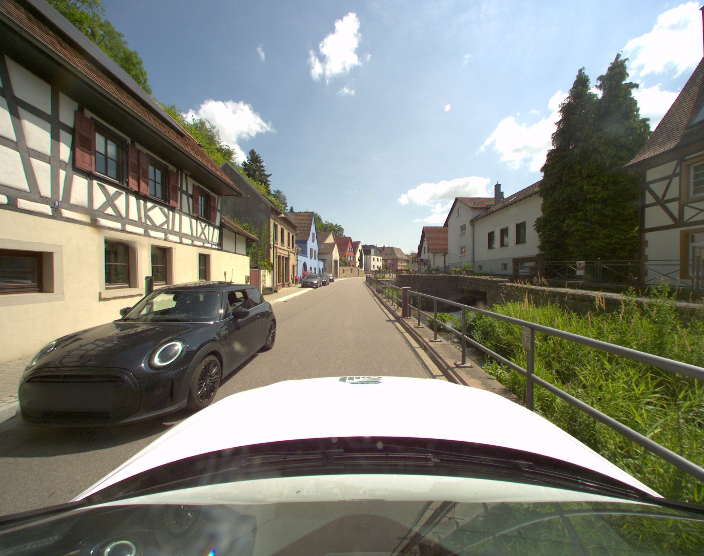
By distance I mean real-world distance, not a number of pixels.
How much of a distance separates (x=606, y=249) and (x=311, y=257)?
36.0 metres

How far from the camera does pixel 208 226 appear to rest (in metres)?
11.5

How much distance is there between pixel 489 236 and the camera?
27.6 meters

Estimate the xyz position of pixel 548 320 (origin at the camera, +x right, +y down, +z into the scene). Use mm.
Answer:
(4729, 1068, 6509)

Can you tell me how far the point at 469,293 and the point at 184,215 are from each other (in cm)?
1460

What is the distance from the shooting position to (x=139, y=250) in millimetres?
7102

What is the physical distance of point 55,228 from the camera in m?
4.94

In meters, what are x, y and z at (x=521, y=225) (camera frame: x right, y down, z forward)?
(15.47, -4.75, 24.84)

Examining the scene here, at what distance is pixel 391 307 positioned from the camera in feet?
41.1

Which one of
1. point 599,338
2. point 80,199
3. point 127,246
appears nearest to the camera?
point 599,338

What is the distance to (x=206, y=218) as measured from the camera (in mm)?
11346

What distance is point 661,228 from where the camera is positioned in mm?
11038

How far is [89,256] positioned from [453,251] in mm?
37252

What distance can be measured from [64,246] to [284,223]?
73.0 ft

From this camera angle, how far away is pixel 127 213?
697 centimetres

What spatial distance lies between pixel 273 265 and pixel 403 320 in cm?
1590

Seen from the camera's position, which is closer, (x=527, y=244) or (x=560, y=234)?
(x=560, y=234)

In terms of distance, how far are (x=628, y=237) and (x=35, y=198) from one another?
21.4 meters

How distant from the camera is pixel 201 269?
37.4 ft

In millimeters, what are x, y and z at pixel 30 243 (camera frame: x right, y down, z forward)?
(-5598, -560, 4520)

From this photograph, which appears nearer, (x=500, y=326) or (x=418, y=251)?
(x=500, y=326)

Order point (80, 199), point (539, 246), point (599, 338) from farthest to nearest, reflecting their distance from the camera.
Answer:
point (539, 246), point (80, 199), point (599, 338)

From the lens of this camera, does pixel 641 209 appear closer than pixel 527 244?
Yes
